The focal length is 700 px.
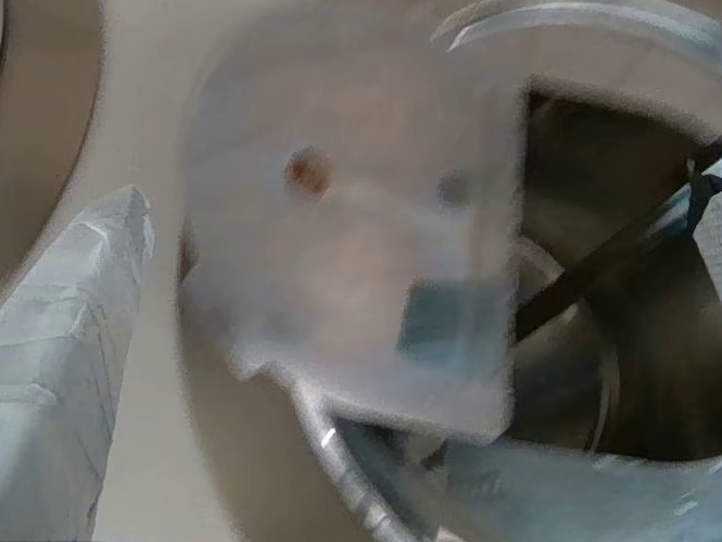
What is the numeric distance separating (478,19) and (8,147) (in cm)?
17.6

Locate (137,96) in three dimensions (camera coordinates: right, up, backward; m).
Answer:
(-0.080, 0.062, -0.246)

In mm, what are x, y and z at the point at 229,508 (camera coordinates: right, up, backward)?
(-39, -70, -211)

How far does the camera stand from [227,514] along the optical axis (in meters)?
0.211

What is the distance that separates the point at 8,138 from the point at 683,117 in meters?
0.249

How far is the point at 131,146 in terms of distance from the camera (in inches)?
9.47

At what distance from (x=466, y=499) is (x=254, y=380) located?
7.4 cm

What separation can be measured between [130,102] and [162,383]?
0.100 metres

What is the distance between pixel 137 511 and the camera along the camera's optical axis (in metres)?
0.207

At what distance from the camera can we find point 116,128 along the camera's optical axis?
242 millimetres

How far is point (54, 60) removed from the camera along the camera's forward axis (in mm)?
245

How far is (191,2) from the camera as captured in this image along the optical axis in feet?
0.851

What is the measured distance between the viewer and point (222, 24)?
258 millimetres

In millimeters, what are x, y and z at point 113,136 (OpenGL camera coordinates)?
(-86, 47, -241)

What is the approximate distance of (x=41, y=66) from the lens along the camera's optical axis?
244 mm

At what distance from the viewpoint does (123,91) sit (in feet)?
0.807
